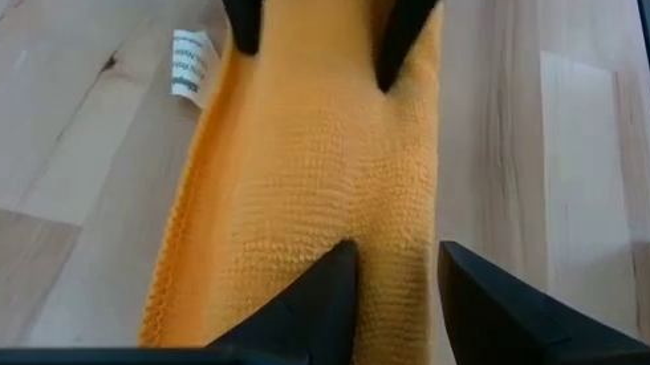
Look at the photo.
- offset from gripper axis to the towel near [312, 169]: 2cm to the left / 2cm up
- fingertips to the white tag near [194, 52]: 8cm
